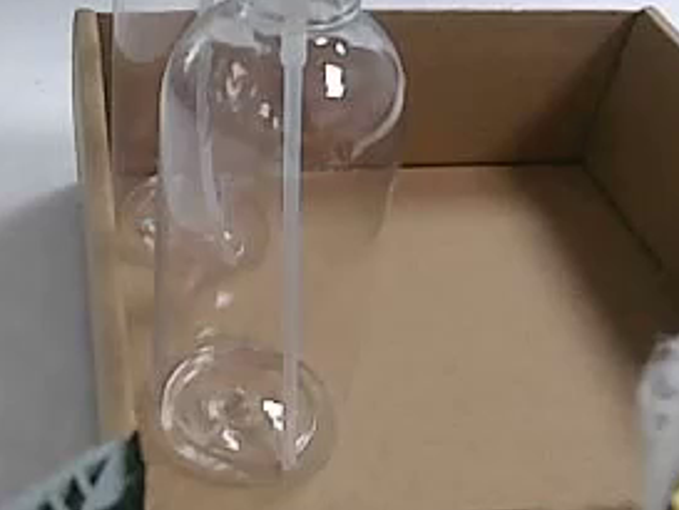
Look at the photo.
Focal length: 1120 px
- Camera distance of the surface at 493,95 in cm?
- 36.1 cm
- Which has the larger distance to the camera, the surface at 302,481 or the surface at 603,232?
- The surface at 603,232
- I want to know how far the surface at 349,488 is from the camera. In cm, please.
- 27.2 cm
